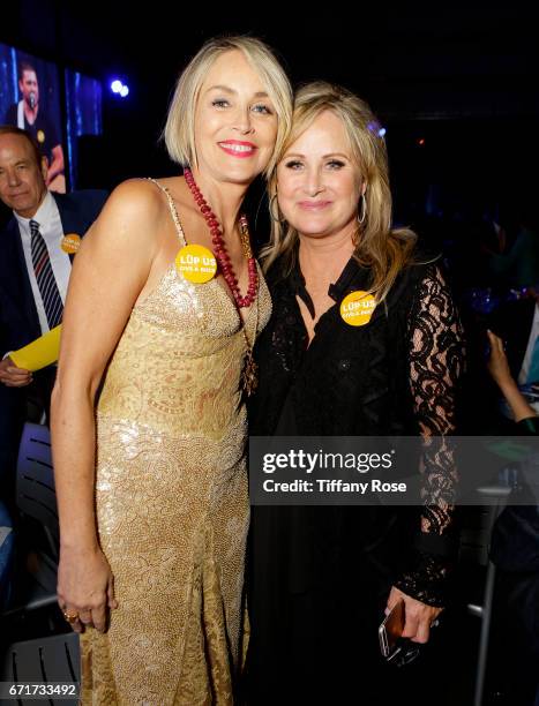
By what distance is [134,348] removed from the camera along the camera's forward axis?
1.27 meters

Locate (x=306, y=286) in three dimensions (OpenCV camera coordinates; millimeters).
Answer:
(117, -210, 1667)

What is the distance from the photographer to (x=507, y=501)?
168 cm

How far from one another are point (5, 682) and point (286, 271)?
5.17ft

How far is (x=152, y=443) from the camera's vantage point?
131 cm

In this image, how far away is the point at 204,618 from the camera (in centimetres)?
149

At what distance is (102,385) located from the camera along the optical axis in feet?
4.36

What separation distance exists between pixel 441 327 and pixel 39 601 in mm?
1776

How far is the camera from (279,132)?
1.48 meters

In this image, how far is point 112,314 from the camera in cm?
118

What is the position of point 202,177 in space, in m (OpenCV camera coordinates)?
(-0.19, -0.50, 1.49)

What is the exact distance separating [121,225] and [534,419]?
5.58ft

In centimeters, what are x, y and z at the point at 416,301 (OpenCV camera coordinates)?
(39, -14, 142)

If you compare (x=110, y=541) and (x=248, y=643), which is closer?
(x=110, y=541)

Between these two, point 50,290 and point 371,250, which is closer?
point 371,250

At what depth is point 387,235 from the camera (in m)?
1.60

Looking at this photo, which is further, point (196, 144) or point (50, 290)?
point (50, 290)

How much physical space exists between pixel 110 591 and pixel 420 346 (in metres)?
1.00

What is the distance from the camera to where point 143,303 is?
1.24m

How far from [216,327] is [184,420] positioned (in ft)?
0.83

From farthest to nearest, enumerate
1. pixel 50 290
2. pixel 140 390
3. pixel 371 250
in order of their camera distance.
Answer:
pixel 50 290 > pixel 371 250 > pixel 140 390

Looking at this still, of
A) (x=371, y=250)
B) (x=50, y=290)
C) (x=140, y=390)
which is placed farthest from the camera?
(x=50, y=290)

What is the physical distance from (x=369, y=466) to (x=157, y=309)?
0.76m
